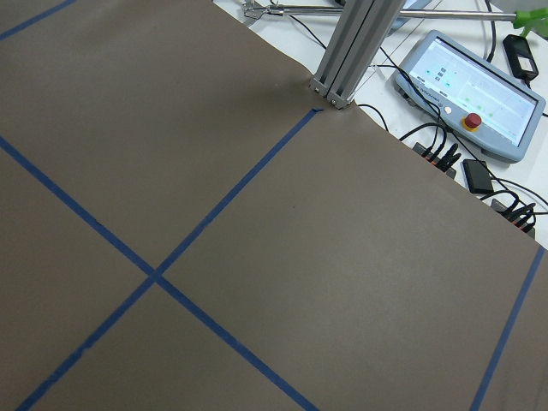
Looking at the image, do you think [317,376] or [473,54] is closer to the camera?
[317,376]

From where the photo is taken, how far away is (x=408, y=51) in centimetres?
88.0

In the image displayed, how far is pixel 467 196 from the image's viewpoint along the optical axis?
60.7 centimetres

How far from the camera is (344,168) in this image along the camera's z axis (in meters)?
0.582

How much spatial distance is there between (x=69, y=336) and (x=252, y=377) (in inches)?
7.79

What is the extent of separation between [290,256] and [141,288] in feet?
0.599

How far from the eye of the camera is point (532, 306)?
1.801 ft

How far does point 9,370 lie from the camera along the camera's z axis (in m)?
0.391

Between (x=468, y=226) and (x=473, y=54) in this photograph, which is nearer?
(x=468, y=226)

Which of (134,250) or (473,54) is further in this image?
(473,54)

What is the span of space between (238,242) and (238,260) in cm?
2.3

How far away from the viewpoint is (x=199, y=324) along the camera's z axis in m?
0.447

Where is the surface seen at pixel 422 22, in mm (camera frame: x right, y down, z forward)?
(349, -430, 935)

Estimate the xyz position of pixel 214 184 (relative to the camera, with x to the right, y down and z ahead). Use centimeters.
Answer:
(-8.1, -2.6, 52.6)

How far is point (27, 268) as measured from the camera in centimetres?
43.4

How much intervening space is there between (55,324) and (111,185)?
6.77 inches

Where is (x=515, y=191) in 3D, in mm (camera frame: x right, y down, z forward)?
(465, -25, 767)

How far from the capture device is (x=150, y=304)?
44.5 cm

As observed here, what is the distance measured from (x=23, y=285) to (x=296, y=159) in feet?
1.208

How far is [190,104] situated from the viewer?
1.879 feet

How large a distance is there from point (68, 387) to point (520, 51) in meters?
1.103

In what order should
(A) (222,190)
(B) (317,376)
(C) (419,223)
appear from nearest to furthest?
(B) (317,376) → (A) (222,190) → (C) (419,223)

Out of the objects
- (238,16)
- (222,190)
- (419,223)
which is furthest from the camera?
(238,16)
